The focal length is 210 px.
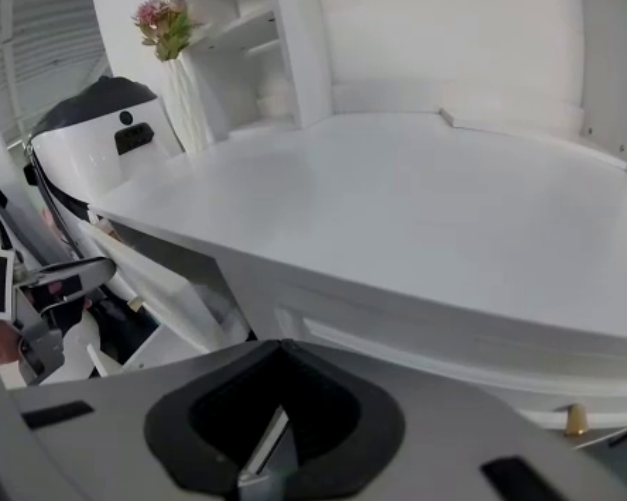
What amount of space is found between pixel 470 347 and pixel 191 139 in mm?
544

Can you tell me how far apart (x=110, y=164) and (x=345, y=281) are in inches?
32.13

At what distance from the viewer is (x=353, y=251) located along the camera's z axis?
0.110 m

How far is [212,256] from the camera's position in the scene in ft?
0.455

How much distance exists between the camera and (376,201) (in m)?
0.148

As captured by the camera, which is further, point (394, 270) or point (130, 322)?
point (130, 322)

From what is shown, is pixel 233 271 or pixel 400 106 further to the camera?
pixel 400 106

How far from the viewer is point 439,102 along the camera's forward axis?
438mm

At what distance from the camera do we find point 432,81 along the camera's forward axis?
414 millimetres

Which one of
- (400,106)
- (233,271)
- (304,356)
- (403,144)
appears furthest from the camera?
(400,106)

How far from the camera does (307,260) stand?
0.109 metres

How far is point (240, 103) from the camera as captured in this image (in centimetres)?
54.0

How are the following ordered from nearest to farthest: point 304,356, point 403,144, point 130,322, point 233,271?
point 304,356 < point 233,271 < point 403,144 < point 130,322

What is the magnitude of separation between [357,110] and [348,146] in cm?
36.6

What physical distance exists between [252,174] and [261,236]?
0.411 ft

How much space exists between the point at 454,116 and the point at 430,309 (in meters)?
0.416

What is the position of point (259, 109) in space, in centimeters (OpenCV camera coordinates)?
(-17.1, -47.4, 61.7)

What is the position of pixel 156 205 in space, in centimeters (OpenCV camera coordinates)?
(-17.6, -5.0, 19.9)

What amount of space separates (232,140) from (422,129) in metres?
0.398

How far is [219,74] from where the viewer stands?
1.429 ft

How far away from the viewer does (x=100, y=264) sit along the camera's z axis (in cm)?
18.0

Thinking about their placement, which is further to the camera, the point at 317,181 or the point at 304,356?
the point at 317,181

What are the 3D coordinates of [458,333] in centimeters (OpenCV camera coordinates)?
(6.9, 3.9, 9.0)
